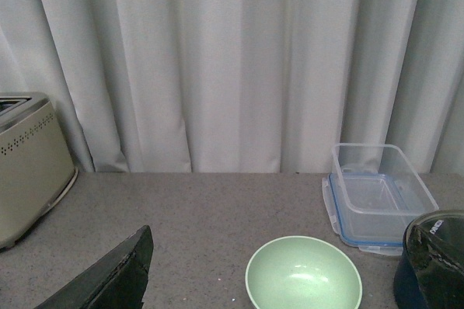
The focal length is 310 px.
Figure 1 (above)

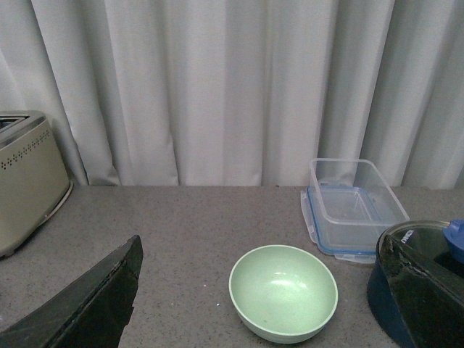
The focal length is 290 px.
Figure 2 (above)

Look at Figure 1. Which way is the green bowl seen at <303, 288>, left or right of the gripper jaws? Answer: Right
